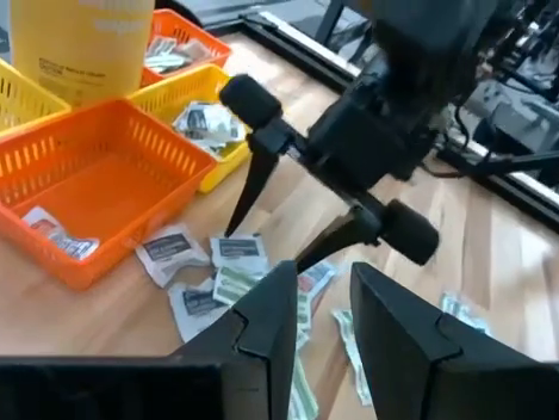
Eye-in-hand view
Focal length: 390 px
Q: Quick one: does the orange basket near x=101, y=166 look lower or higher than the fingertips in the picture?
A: higher
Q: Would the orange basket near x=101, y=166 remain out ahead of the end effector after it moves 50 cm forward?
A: no
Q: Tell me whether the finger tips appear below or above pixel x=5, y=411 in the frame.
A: above
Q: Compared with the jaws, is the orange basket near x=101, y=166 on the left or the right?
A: left
